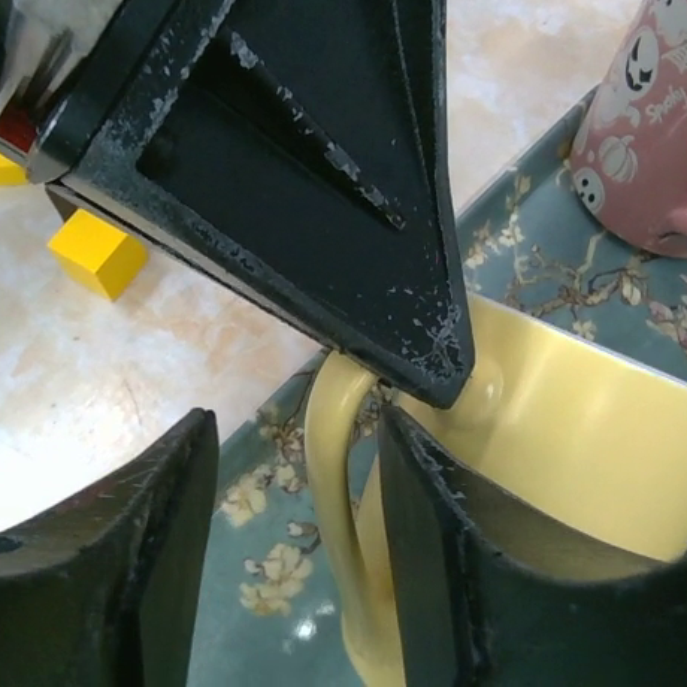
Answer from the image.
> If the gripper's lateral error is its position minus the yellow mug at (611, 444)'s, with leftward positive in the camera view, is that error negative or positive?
Positive.
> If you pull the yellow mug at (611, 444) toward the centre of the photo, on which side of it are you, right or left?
Left.
